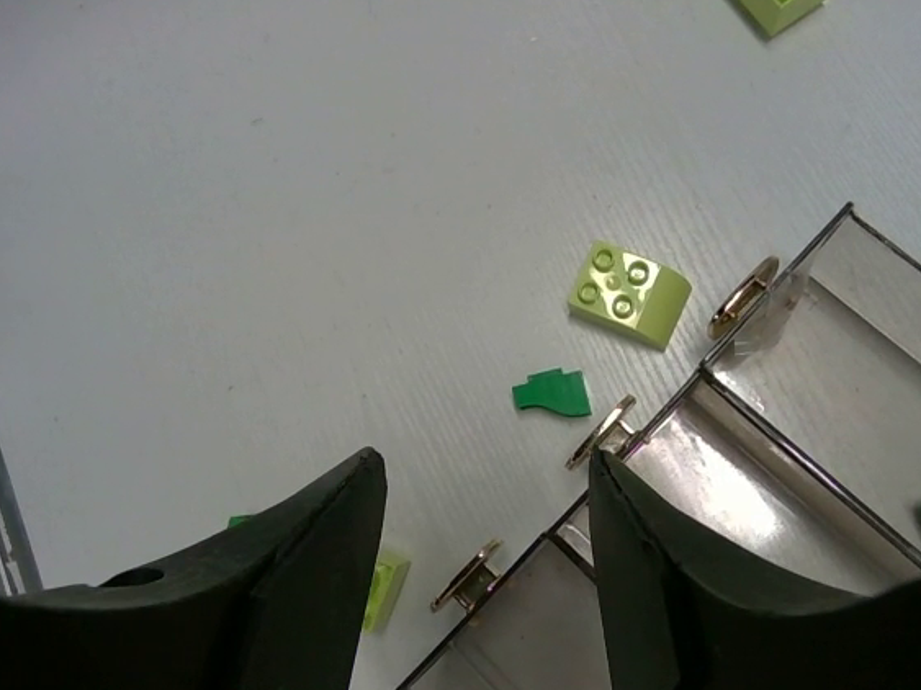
If the camera rolled a half turn around its lens axis, which side of the image would the small green brick located at <630, 295> be on, right or left?
Left
Within the frame, could more equal-width items be lined up side by side to the left of the small green brick located at <630, 295> than to its right?
Yes
